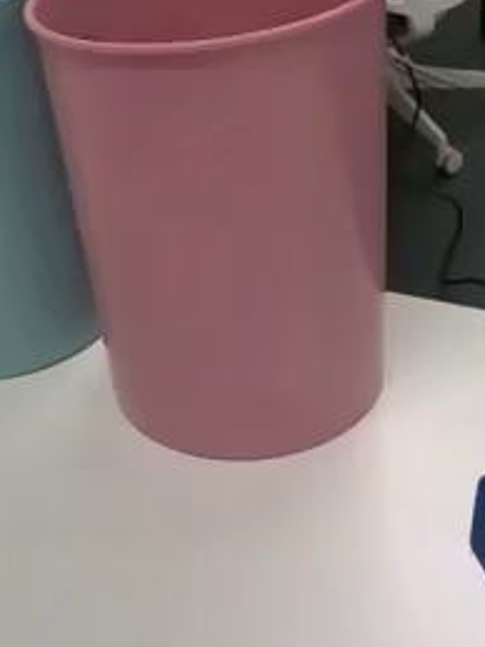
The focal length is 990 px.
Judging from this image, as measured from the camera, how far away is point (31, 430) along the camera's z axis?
1.736 ft

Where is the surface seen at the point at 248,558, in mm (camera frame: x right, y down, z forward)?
(2, 103, 451)

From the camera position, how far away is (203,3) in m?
0.51

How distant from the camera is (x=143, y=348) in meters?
0.48

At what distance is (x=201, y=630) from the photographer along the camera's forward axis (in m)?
0.42

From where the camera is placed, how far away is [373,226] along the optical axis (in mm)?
462

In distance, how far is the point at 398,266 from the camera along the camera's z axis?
213.0 cm

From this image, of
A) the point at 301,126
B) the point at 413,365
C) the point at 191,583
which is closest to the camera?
the point at 301,126

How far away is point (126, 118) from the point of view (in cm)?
39.6

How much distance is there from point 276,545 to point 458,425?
118mm

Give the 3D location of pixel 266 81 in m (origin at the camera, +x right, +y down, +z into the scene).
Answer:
(0.009, -0.095, 0.381)

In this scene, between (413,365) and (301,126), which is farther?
(413,365)

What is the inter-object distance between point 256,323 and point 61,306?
0.15 m

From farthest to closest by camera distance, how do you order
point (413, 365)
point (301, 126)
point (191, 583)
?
point (413, 365) > point (191, 583) > point (301, 126)

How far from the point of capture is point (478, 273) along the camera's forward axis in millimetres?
2078

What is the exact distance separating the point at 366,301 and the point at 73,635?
201 millimetres

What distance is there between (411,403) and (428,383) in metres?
0.02

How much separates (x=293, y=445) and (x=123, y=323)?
0.341ft

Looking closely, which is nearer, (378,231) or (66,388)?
(378,231)

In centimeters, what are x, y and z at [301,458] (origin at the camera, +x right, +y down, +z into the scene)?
(2.8, 6.6, 50.1)

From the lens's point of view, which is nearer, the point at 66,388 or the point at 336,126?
the point at 336,126

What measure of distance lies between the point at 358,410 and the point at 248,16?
0.694ft

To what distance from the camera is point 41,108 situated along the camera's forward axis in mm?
492
